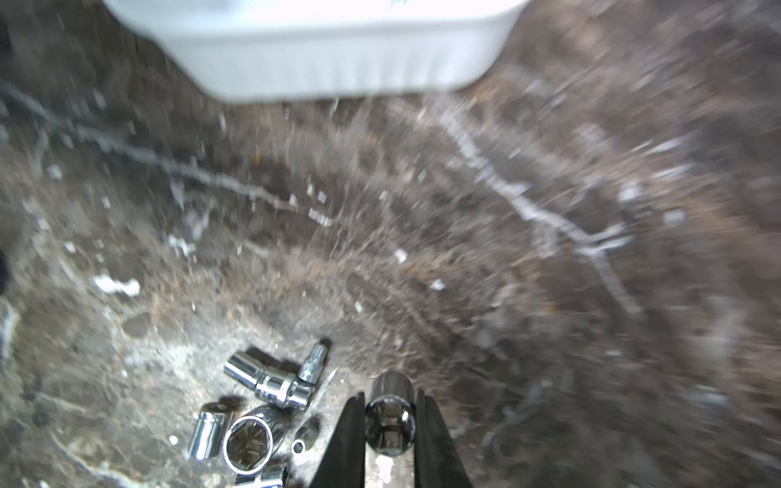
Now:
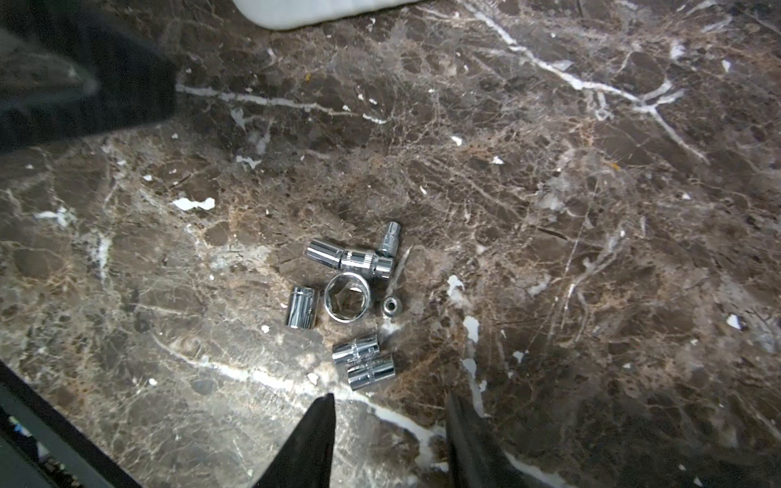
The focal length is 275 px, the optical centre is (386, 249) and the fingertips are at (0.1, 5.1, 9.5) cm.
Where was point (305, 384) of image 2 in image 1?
out of view
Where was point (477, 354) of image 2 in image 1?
out of view
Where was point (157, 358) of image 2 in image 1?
[52, 458]
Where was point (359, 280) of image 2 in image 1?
[264, 427]
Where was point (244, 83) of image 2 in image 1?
[190, 153]
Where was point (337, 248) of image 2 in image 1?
[256, 367]
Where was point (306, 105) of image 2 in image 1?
[251, 190]
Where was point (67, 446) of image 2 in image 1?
out of view
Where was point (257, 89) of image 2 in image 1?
[202, 162]
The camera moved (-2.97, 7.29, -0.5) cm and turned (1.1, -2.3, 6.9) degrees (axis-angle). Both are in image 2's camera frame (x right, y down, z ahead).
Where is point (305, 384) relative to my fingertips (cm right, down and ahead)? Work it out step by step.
In image 1: out of view, so can't triangulate
Estimated depth ≈ 15.3 cm
Right of the camera ≈ -4.5 cm
Down from the camera ≈ 7.0 cm
From the fingertips = (right, down, depth) − fingertips = (-4.5, 7.0, 15.3) − (0.1, 5.1, 9.5) = (-4.6, 1.9, 5.8) cm
Would closing now pinch that exact spot? no
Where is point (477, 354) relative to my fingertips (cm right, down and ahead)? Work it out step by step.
In image 1: out of view, so can't triangulate
Estimated depth ≈ 15.1 cm
Right of the camera ≈ 5.0 cm
Down from the camera ≈ 5.4 cm
From the fingertips = (right, down, depth) − fingertips = (5.0, 5.4, 15.1) − (0.1, 5.1, 9.5) = (4.9, 0.3, 5.6) cm
Would closing now pinch that exact spot? no
